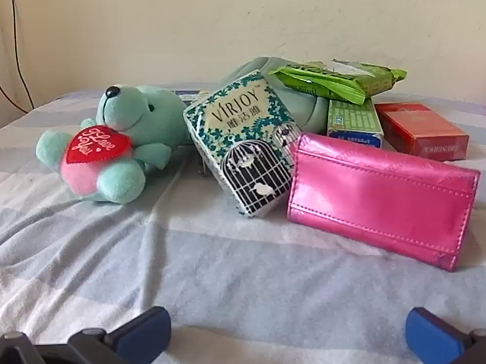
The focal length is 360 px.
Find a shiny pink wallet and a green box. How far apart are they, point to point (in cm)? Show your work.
Shiny pink wallet: pixel (380, 200), depth ≈ 18.1 cm
Green box: pixel (353, 122), depth ≈ 26.1 cm
Gap in the image plane ≈ 6.5 cm
Depth gap = 26.1 - 18.1 = 8.0 cm
Distance = sqrt(gap in the image plane^2 + depth gap^2) = sqrt(6.5^2 + 8.0^2) = 10.3 cm
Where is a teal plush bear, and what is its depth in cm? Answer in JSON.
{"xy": [117, 152], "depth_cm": 21.0}
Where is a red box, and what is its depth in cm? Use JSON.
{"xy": [424, 131], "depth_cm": 27.0}
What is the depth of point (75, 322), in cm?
15.1
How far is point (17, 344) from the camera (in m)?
0.072
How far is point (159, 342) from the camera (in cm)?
12.6
